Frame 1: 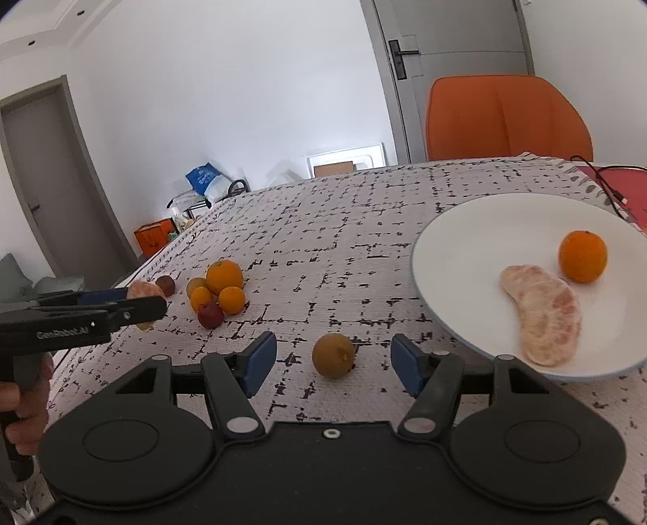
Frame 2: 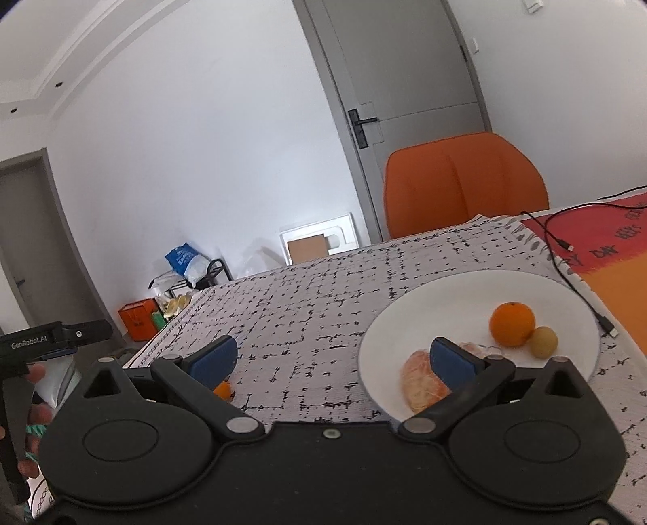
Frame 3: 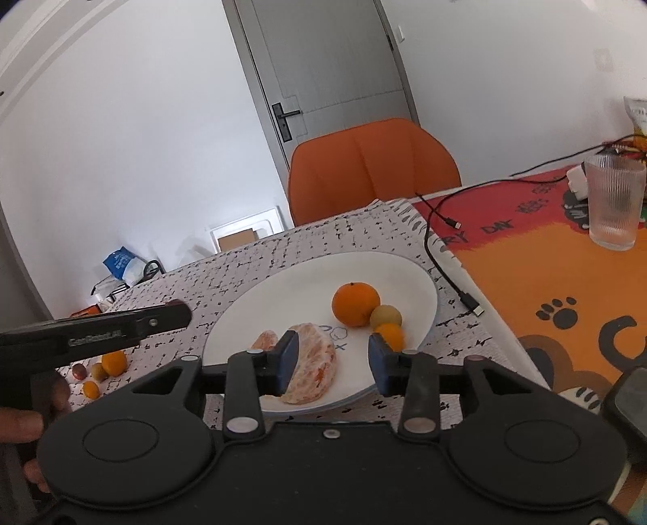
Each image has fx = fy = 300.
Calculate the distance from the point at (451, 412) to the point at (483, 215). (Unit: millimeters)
347 millimetres
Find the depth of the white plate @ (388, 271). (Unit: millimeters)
288 millimetres
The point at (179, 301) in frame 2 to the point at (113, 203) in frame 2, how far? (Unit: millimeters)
1005 millimetres
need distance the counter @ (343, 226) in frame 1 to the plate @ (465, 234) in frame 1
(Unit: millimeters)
146 millimetres
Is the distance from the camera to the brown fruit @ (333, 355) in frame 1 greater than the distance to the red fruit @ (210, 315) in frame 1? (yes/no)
no
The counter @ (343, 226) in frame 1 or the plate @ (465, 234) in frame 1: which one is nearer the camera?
the plate
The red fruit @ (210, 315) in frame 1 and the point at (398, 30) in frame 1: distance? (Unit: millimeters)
1666 millimetres
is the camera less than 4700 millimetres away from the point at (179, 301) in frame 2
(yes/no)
yes
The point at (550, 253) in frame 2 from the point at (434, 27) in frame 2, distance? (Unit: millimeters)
1683 millimetres
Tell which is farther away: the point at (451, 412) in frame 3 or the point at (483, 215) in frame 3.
the point at (483, 215) in frame 3
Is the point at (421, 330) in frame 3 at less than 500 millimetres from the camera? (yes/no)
yes
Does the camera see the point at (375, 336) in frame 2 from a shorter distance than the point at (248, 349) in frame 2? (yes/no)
yes
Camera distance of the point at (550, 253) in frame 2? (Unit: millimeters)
321 millimetres
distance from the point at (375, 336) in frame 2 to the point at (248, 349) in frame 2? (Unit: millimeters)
177 millimetres
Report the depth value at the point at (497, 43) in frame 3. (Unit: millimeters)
624 millimetres
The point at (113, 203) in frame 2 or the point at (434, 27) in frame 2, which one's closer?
the point at (434, 27) in frame 2
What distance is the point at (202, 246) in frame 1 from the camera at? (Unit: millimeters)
424 millimetres
